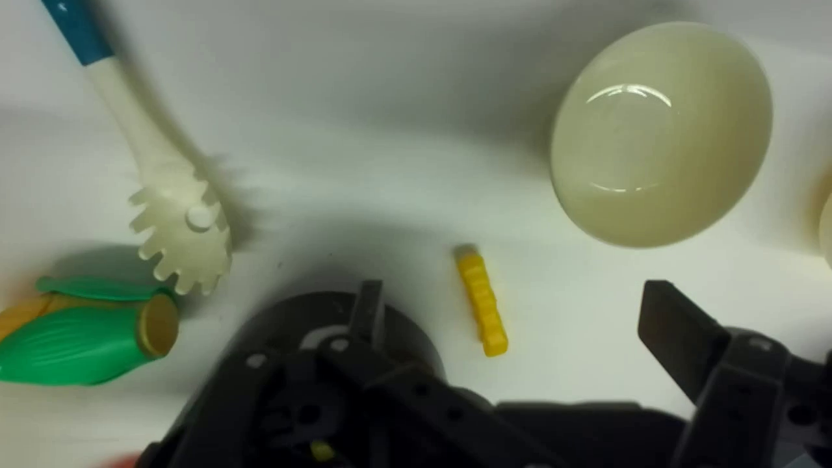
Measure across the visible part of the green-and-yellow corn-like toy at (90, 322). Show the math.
True size: about 4.3 cm
Edges: (90, 277), (90, 385)
Apparent size = 385 - 277 = 108 px
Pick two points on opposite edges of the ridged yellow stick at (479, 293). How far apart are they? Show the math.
True size: about 5.4 cm
Edges: (466, 251), (499, 354)
Apparent size = sqrt((499 - 466)^2 + (354 - 251)^2) = 108 px
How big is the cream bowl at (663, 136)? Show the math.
True size: about 8.2 cm
Edges: (573, 82), (748, 190)
Apparent size = sqrt((748 - 573)^2 + (190 - 82)^2) = 206 px
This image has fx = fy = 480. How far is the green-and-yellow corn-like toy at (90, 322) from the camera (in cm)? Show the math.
Distance from the camera = focal length * true size / apparent size = 480 * 4.3 / 108 = 19.1 cm
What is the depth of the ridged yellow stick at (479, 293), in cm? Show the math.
Distance from the camera = focal length * true size / apparent size = 480 * 5.4 / 108 = 24.0 cm
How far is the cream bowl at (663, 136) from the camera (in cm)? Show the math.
Distance from the camera = focal length * true size / apparent size = 480 * 8.2 / 206 = 19.1 cm
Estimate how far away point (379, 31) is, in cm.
18.6
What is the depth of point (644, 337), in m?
0.157
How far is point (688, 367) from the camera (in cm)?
13.2
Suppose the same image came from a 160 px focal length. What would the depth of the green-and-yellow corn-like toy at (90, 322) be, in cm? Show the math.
Distance from the camera = focal length * true size / apparent size = 160 * 4.3 / 108 = 6.4 cm
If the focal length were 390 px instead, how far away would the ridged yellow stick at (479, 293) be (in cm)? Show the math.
Distance from the camera = focal length * true size / apparent size = 390 * 5.4 / 108 = 19.5 cm
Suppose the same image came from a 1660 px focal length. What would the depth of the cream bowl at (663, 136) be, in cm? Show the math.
Distance from the camera = focal length * true size / apparent size = 1660 * 8.2 / 206 = 66.1 cm
